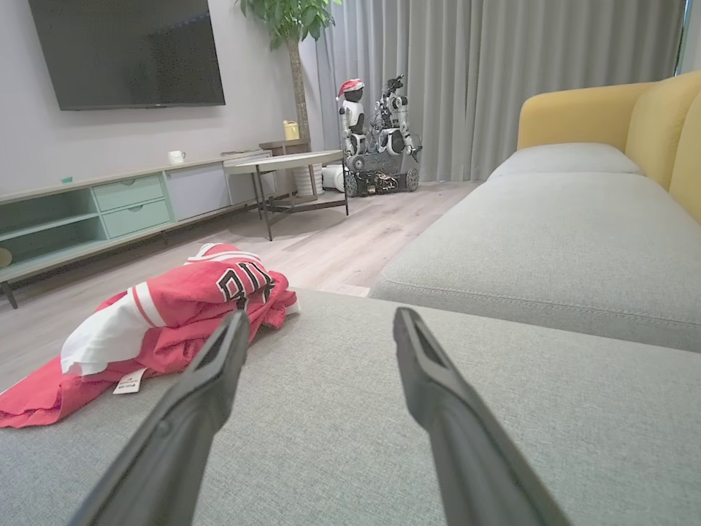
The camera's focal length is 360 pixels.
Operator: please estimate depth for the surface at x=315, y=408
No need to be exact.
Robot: 0.3 metres
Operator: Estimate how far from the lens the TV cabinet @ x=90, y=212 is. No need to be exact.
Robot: 1.9 metres
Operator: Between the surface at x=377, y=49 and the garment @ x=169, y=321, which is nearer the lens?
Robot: the garment @ x=169, y=321
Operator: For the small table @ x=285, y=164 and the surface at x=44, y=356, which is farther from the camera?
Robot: the small table @ x=285, y=164
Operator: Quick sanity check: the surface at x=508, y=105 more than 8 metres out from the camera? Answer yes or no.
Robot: no
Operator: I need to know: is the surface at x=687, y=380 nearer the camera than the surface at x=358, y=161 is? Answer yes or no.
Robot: yes
